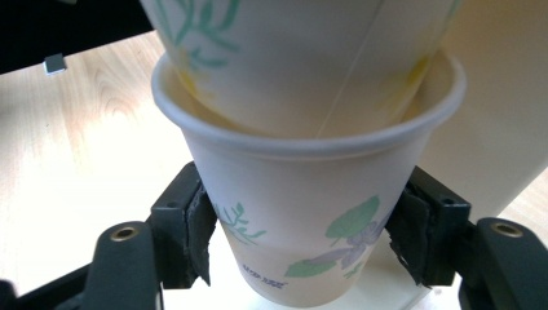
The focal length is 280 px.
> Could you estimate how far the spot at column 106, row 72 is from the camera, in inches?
The z-distance from the camera to the spot at column 106, row 72 is 13.0 inches.
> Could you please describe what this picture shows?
A black gripper is holding a pale, leaf-patterned paper cup with another cup nested in it, above a light wood-grain surface.
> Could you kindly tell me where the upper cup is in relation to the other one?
Inside the lower cup
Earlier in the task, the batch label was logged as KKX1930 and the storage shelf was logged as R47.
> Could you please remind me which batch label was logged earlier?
The batch label logged earlier was KKX1930.
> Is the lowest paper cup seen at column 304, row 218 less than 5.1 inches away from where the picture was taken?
Yes
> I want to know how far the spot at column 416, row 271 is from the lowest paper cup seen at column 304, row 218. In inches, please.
Measured point to point, the spot at column 416, row 271 and the lowest paper cup seen at column 304, row 218 are 1.6 inches apart.
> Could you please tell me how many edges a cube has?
Twelve edges
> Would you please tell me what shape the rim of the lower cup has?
The rim of the lower cup is round.
